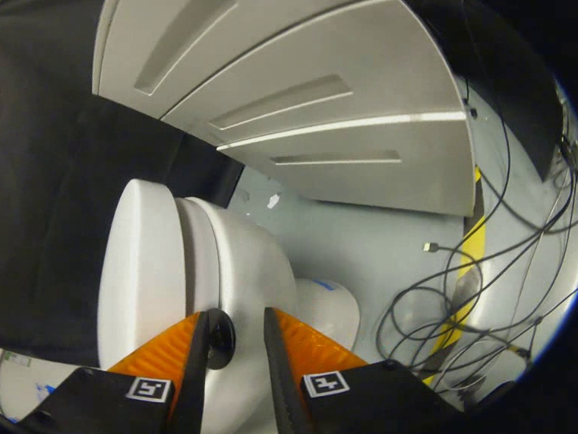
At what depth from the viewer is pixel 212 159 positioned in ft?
3.272

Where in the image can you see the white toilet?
(227, 267)

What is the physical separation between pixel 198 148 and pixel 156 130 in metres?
0.203

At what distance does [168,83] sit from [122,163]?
2.214 ft

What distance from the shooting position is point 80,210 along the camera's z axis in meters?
0.642

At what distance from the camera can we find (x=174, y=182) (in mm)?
900

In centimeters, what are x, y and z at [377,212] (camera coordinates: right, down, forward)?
(20.2, -1.1, 54.2)

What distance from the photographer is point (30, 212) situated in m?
0.489

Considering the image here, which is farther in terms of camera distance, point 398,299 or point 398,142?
point 398,299

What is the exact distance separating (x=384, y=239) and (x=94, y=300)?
3.526 feet

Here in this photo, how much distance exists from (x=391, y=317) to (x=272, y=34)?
0.517m

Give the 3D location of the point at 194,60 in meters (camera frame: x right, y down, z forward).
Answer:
(-0.078, -0.171, 0.177)

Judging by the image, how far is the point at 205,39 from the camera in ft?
0.476

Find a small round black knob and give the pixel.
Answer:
(220, 340)

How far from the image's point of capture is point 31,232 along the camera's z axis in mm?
504

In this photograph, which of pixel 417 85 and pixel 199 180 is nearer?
pixel 417 85

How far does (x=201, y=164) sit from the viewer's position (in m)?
0.968

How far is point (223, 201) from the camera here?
110.2 centimetres

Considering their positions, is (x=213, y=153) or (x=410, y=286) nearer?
(x=410, y=286)
